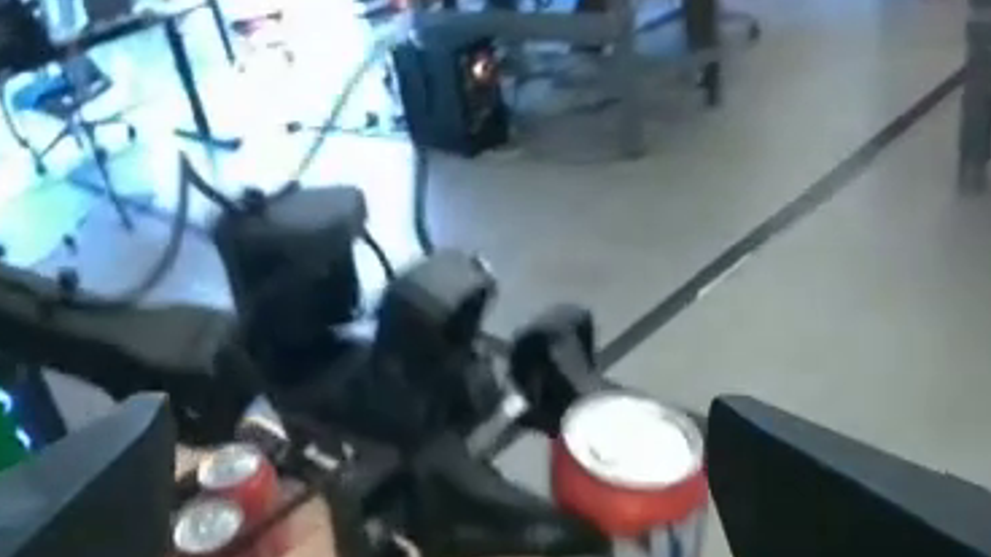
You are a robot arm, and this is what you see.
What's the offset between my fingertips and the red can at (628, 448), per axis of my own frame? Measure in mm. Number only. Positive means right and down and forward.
89, 127, 213
